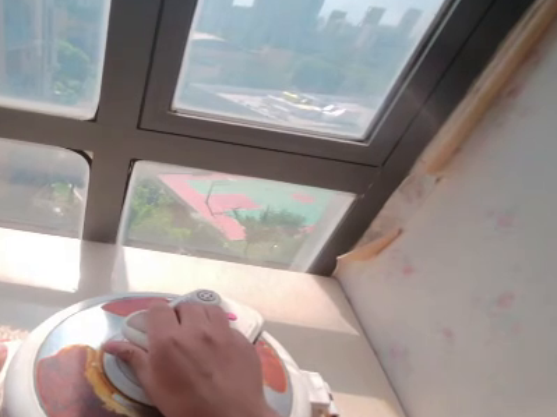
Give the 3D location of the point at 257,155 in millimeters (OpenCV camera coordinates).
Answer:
(-42, -126, 832)

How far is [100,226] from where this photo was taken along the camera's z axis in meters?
0.868

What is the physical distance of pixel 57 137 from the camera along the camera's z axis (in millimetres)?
758

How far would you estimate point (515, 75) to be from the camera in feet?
2.357

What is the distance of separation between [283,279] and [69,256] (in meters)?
0.455

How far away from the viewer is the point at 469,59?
782 mm

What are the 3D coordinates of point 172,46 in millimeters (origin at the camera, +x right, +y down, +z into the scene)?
(-168, -335, 709)

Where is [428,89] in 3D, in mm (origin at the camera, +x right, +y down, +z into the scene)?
(221, -241, 806)

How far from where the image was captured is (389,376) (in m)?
0.733

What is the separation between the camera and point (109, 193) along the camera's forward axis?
83.0 centimetres

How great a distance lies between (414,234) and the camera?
0.813 m

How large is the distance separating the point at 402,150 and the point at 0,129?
72.6cm

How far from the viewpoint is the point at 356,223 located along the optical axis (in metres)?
0.948

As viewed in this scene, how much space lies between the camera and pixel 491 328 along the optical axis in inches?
23.85
